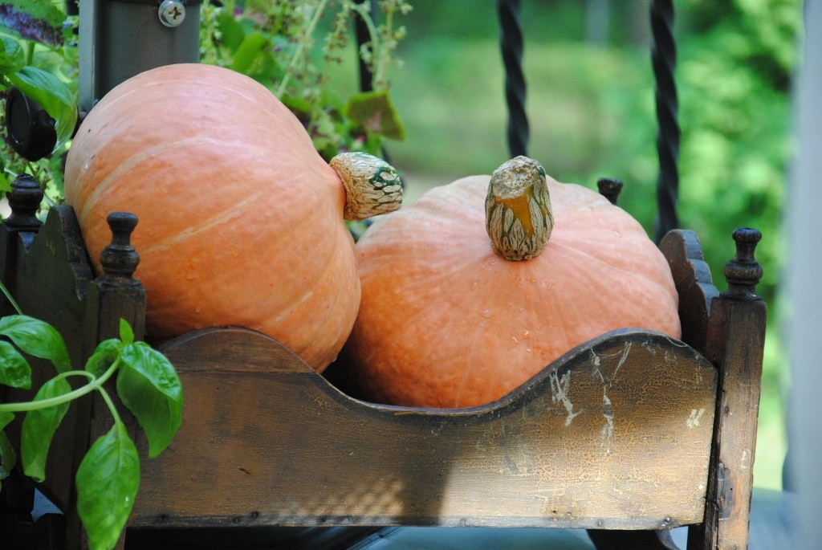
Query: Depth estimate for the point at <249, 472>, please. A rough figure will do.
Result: About 101 centimeters.
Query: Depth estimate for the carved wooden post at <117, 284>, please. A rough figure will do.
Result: About 93 centimeters.
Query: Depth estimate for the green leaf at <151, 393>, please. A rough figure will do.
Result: About 92 centimeters.
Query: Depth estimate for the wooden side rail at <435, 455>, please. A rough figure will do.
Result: About 105 centimeters.
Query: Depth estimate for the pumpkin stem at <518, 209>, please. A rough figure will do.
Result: About 110 centimeters.
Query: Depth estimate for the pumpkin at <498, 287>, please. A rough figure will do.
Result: About 113 centimeters.
